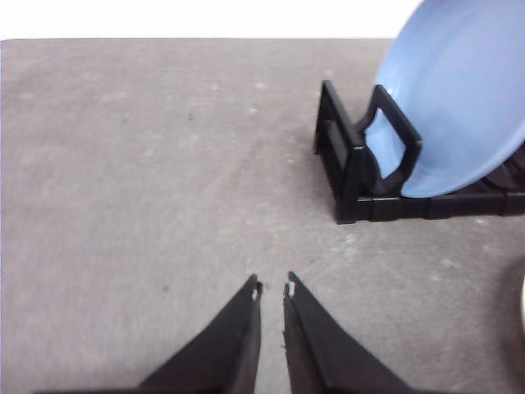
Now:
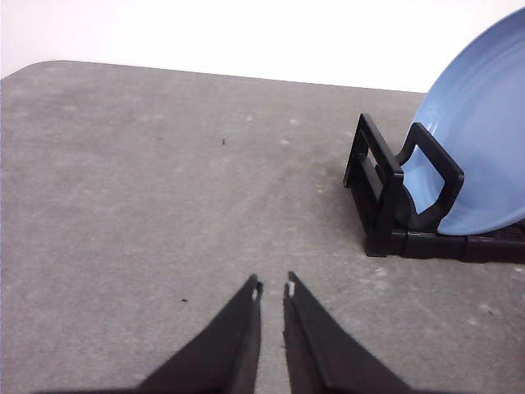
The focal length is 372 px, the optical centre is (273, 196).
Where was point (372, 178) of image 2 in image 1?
[338, 146]
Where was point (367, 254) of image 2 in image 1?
[337, 222]
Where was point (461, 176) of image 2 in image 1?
[419, 142]
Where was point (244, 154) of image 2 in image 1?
[213, 129]
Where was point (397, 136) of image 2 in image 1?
[365, 91]
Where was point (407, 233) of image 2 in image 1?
[372, 199]
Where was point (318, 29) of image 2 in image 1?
out of view
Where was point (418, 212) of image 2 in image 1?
[383, 176]
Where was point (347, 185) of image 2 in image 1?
[316, 152]
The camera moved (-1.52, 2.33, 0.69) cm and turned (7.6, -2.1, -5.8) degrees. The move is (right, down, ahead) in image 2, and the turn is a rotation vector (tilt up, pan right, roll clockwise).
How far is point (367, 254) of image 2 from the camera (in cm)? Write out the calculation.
Match in image 1: (337, 222)
Lens distortion: small
Corrected for the turn = (337, 222) rotated by (-7.6, 2.1, 5.8) degrees = (347, 280)
Shift in y = 280 - 254 = 26 px
Pixels from centre = 280 - 196 = 84 px
Depth = (focal length * move down - pixels from centre * move ahead) / shift = (372 * 2.33 - 84 * 0.69) / 26 = (866.76 - 57.96) / 26 = 808.8 / 26 = 31.1 cm
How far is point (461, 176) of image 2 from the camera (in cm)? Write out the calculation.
Match in image 1: (419, 142)
Lens distortion: small
Corrected for the turn = (419, 142) rotated by (-7.6, 2.1, 5.8) degrees = (436, 207)
Shift in y = 207 - 176 = 31 px
Pixels from centre = 207 - 196 = 11 px
Depth = (focal length * move down - pixels from centre * move ahead) / shift = (372 * 2.33 - 11 * 0.69) / 31 = (866.76 - 7.59) / 31 = 859.17 / 31 = 27.7 cm
